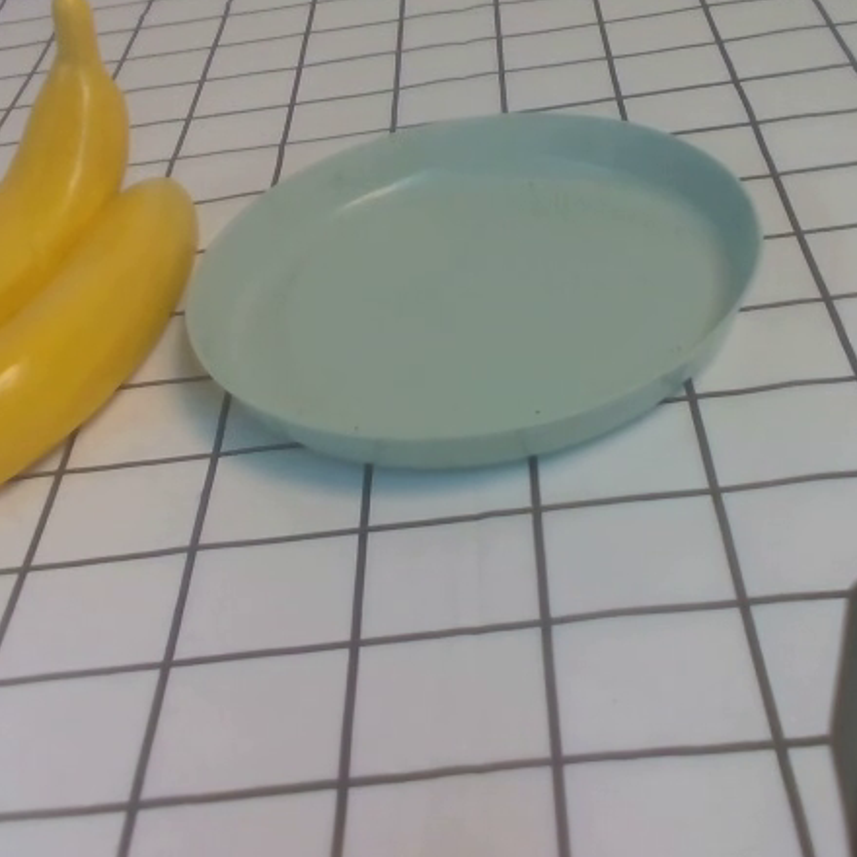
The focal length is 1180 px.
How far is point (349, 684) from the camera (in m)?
0.29
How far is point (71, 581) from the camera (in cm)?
32.5
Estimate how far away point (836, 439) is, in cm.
32.8
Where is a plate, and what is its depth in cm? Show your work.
Pixel: (476, 291)
Edge pixels: (191, 335), (759, 248)
Size in pixels = √((759 − 191)² + (335 − 248)²) = 575 px
True size ≈ 18.5 cm
Distance = focal length × true size ÷ size in pixels = 1180 × 18.5 ÷ 575 = 38.0 cm
